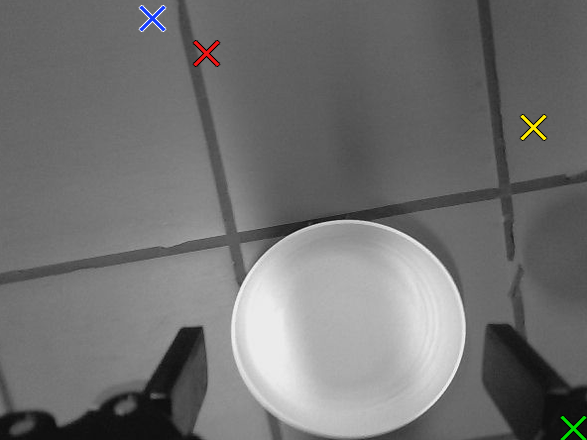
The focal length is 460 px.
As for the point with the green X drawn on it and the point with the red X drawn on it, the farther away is the point with the red X drawn on it.
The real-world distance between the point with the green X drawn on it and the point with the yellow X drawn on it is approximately 35.3 cm.
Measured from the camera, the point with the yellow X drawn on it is 38.6 cm away.
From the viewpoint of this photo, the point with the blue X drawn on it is 37.7 cm away.
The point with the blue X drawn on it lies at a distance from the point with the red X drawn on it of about 5.0 cm.
